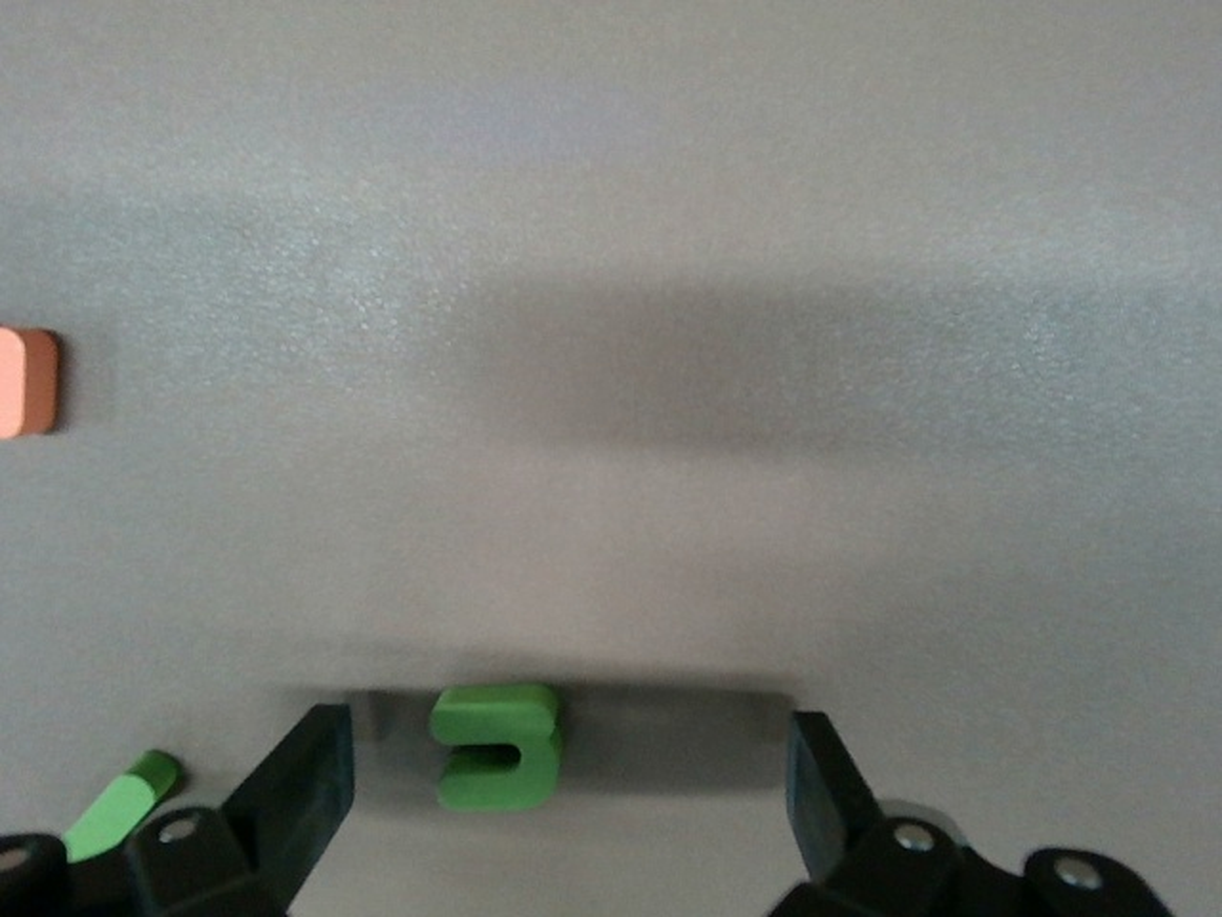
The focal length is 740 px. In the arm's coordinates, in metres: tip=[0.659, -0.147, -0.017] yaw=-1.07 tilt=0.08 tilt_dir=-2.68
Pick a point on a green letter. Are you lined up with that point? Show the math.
Green letter: at (495, 742)
Spot straight below the gripper: (570, 746)
Gap right in the image: about -0.013 m
Gap up in the image: about 0.014 m
Image right, in the arm's axes = (cos(yaw), sin(yaw)) = (cos(-1.07), sin(-1.07)) = (0.480, -0.877)
Image up, in the arm's axes = (-sin(yaw), cos(yaw)) = (0.877, 0.480)
Move = gap right * image right + gap up * image up = -0.013 * (0.480, -0.877) + 0.014 * (0.877, 0.480) = (0.006, 0.018) m
New position = tip + move = (0.659, -0.147) + (0.006, 0.018) = (0.665, -0.129) m
Length of the move = sqrt(0.006^2 + 0.018^2) = 0.019 m
Lined up (within 0.02 m)? 0.019 < 0.02, so yes
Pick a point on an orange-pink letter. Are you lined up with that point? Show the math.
Orange-pink letter: at (29, 381)
Spot straight below the gripper: (570, 746)
Gap right in the image: about -0.093 m
Gap up in the image: about 0.085 m
Image right, in the arm's axes = (cos(yaw), sin(yaw)) = (cos(-1.07), sin(-1.07)) = (0.480, -0.877)
Image up, in the arm's axes = (-sin(yaw), cos(yaw)) = (0.877, 0.480)
Move = gap right * image right + gap up * image up = -0.093 * (0.480, -0.877) + 0.085 * (0.877, 0.480) = (0.030, 0.122) m
New position = tip + move = (0.659, -0.147) + (0.030, 0.122) = (0.689, -0.025) m
Length of the move = sqrt(0.030^2 + 0.122^2) = 0.126 m
Lined up (within 0.02 m)? 0.126 >= 0.02, so no
